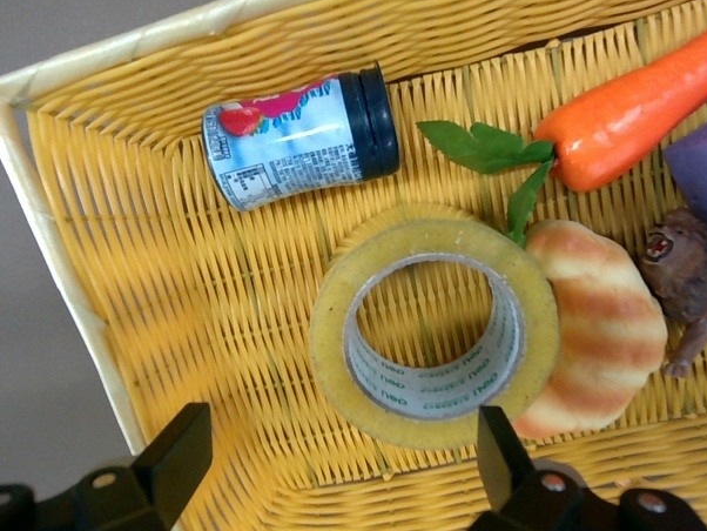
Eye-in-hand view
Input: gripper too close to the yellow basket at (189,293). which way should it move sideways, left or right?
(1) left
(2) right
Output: 2
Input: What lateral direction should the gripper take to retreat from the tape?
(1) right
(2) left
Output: 2
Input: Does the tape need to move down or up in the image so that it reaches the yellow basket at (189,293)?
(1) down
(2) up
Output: 2
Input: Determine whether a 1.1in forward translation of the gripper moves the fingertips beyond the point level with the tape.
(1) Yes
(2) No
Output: 2
